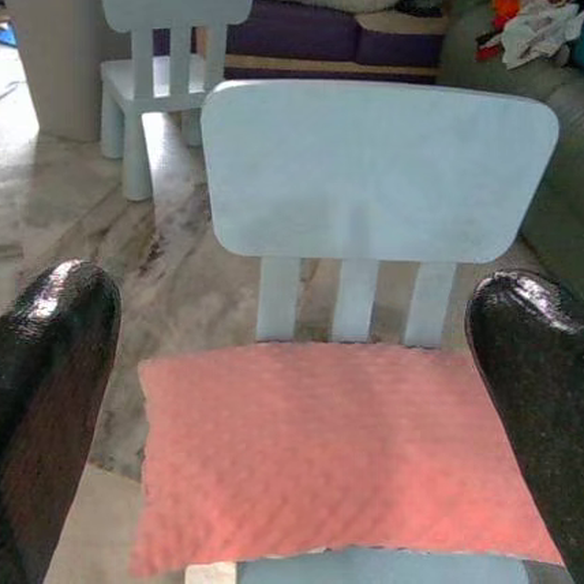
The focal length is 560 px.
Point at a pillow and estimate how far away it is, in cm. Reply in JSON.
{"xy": [344, 453], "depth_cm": 52.8}
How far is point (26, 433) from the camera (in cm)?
6.4
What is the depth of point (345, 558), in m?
0.53
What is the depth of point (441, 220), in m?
0.60
